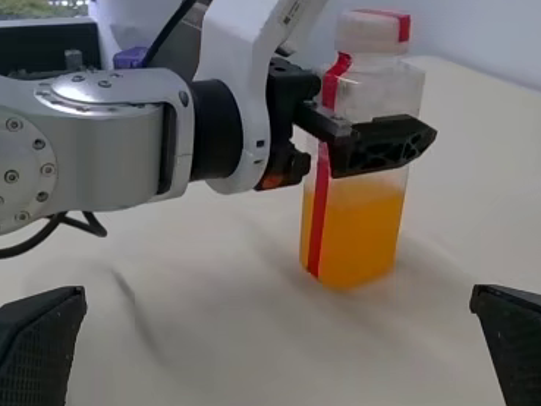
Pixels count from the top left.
the point at x=518, y=90 vs the point at x=277, y=56 farther: the point at x=518, y=90
distance camera to the point at x=208, y=367: 312 mm
the point at x=9, y=226 z distance from camera: 242 mm
the point at x=208, y=367 to the point at x=214, y=34 dist: 174 mm
